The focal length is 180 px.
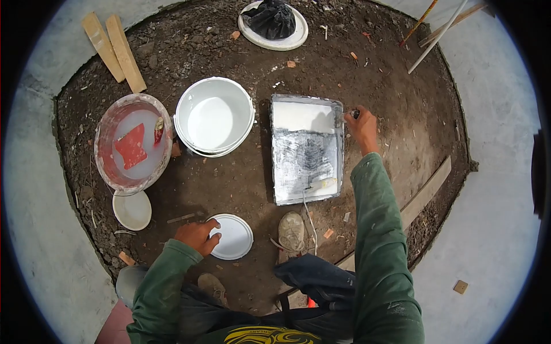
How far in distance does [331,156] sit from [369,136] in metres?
0.235

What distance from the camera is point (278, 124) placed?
0.585 metres

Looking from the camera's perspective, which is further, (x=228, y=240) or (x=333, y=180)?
(x=333, y=180)

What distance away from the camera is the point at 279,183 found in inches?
23.03

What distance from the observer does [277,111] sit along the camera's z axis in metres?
0.575

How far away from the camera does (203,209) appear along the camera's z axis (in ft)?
1.806

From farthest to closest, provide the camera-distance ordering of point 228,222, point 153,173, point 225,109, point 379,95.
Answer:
1. point 379,95
2. point 228,222
3. point 225,109
4. point 153,173

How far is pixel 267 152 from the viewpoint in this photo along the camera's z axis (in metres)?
0.588

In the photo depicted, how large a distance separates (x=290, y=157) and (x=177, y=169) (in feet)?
1.232

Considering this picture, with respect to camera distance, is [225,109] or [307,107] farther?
[307,107]

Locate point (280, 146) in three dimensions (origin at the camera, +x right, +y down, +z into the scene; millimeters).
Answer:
(18, -87, 570)

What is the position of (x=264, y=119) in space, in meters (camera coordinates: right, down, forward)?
(-0.034, -0.184, 0.586)

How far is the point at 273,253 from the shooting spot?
2.114 feet

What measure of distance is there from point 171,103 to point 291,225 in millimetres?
597

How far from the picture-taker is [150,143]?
1.318 feet

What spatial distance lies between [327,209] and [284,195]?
0.207 meters

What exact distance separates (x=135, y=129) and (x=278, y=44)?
1.961ft

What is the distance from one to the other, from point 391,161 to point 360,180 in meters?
0.580

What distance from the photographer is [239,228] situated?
565 mm

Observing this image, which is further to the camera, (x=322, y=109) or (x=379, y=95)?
(x=379, y=95)

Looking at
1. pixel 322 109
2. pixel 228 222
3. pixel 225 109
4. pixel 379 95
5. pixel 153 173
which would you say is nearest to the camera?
pixel 153 173

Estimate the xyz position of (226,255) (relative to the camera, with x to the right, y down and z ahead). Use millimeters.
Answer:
(-170, 289, 562)

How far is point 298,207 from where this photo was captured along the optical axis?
646 millimetres
